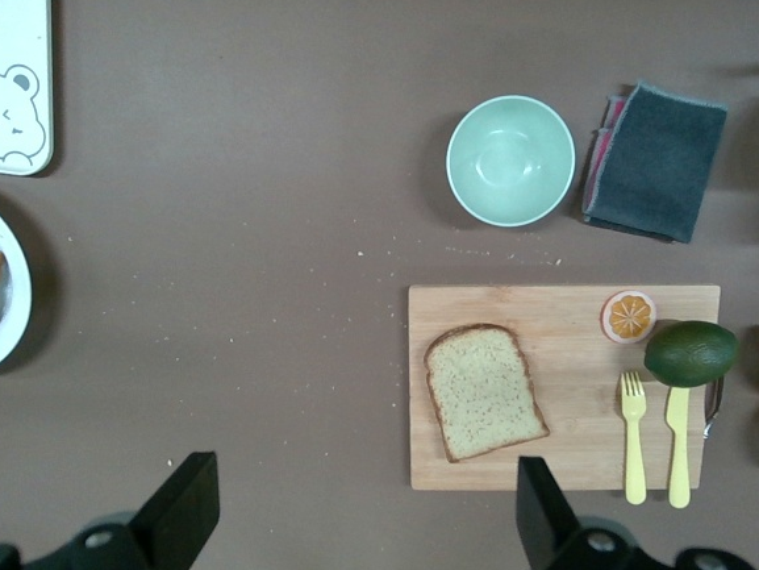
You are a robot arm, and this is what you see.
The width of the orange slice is 2 inches.
